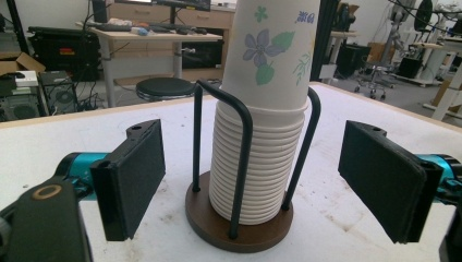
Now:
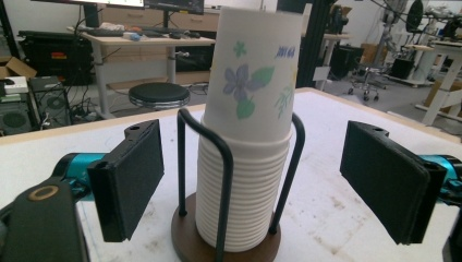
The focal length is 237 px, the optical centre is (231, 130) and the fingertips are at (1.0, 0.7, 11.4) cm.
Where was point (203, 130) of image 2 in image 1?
[223, 94]
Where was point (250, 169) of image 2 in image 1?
[267, 138]
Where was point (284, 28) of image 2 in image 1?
out of view
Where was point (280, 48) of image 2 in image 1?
[301, 13]
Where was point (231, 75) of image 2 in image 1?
[251, 41]
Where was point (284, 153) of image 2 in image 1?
[301, 123]
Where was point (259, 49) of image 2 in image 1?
[280, 13]
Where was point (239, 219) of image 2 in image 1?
[254, 191]
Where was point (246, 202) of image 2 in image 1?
[262, 172]
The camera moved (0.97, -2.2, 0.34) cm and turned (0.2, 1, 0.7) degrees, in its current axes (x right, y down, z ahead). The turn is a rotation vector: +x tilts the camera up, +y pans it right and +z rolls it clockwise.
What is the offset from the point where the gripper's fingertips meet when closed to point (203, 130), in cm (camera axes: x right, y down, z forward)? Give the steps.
Match in image 1: (223, 94)
Lens distortion: small
With the camera's turn undone = (223, 94) rotated by (-0.2, -1, -0.7) degrees = (218, 95)
Parallax in y = 95 - 130 = -35 px
Pixels from centre = 95 - 130 = -35 px
Depth = (focal length × move down - pixels from centre × move ahead) / parallax = (237 × (-2.2) - (-35) × 0.34) / (-35) = (-521.4 - (-11.9)) / (-35) = -509.5 / (-35) = 14.6 cm
Right of the camera = (x - centre x) × depth / focal length = (203 - 231) × 14.6 / 237 = -1.7 cm
Down from the camera = (y - centre y) × depth / focal length = (130 - 130) × 14.6 / 237 = 0.0 cm
Offset = (right, down, depth) - fingertips = (-1.7, 0.0, 14.6) - (1.0, 0.7, 11.4) = (-2.7, -0.7, 3.2) cm
Between the fingers? no
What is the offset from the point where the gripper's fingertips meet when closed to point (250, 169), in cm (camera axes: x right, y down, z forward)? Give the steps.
Match in image 1: (267, 138)
Lens distortion: small
With the camera's turn undone = (267, 138) rotated by (-0.2, -1, -0.7) degrees = (263, 138)
Parallax in y = 138 - 169 = -31 px
Pixels from centre = 138 - 130 = 8 px
Depth = (focal length × move down - pixels from centre × move ahead) / parallax = (237 × (-2.2) - 8 × 0.34) / (-31) = (-521.4 - 2.72) / (-31) = -524.12 / (-31) = 16.9 cm
Right of the camera = (x - centre x) × depth / focal length = (250 - 231) × 16.9 / 237 = 1.4 cm
Down from the camera = (y - centre y) × depth / focal length = (169 - 130) × 16.9 / 237 = 2.8 cm
Offset = (right, down, depth) - fingertips = (1.4, 2.8, 16.9) - (1.0, 0.7, 11.4) = (0.4, 2.1, 5.5) cm
Between the fingers? no
